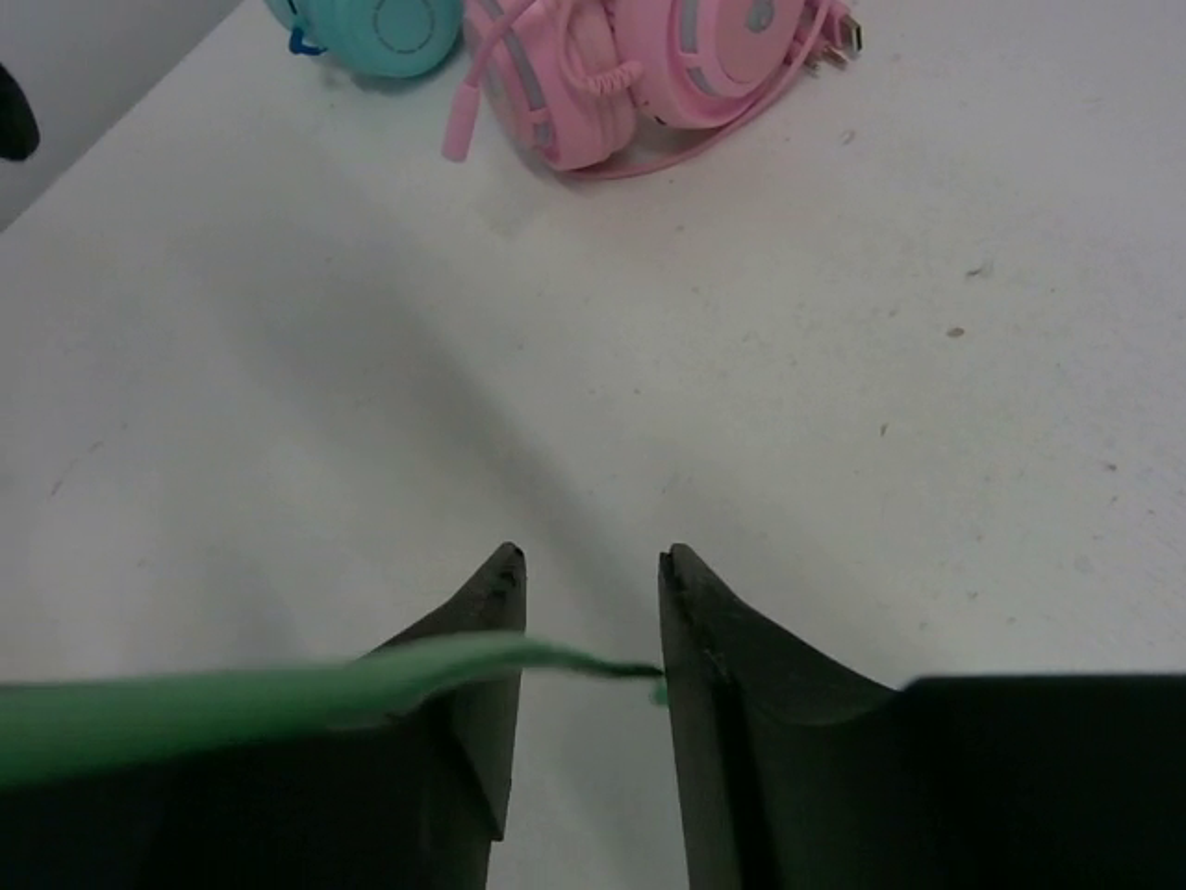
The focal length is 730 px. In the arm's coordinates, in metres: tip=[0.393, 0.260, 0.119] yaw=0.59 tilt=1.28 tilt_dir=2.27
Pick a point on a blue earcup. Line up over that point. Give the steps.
Blue earcup: at (384, 38)
Spot straight below the gripper: (715, 654)
Offset right in the image ≈ -0.150 m
Offset up in the image ≈ 0.331 m
Image right, in the arm's axes = (cos(yaw), sin(yaw)) = (cos(0.59), sin(0.59)) = (0.831, 0.556)
Image up, in the arm's axes = (-sin(yaw), cos(yaw)) = (-0.556, 0.831)
Move = offset right · image right + offset up · image up = -0.150 · (0.831, 0.556) + 0.331 · (-0.556, 0.831) = (-0.309, 0.192) m
New position = tip + move = (0.393, 0.260) + (-0.309, 0.192) = (0.084, 0.452) m
Length of the move = √((-0.309)² + 0.192²) = 0.364 m
Already lined up (within 0.02 m)? 0.364 ≥ 0.02, so no
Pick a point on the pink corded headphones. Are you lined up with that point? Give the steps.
Pink corded headphones: at (569, 69)
Spot straight below the gripper: (715, 654)
Offset right in the image ≈ -0.026 m
Offset up in the image ≈ 0.213 m
Image right, in the arm's axes = (cos(yaw), sin(yaw)) = (cos(0.59), sin(0.59)) = (0.831, 0.556)
Image up, in the arm's axes = (-sin(yaw), cos(yaw)) = (-0.556, 0.831)
Move = offset right · image right + offset up · image up = -0.026 · (0.831, 0.556) + 0.213 · (-0.556, 0.831) = (-0.140, 0.163) m
New position = tip + move = (0.393, 0.260) + (-0.140, 0.163) = (0.253, 0.423) m
Length of the move = √((-0.140)² + 0.163²) = 0.215 m
Lined up (within 0.02 m)? 0.215 ≥ 0.02, so no
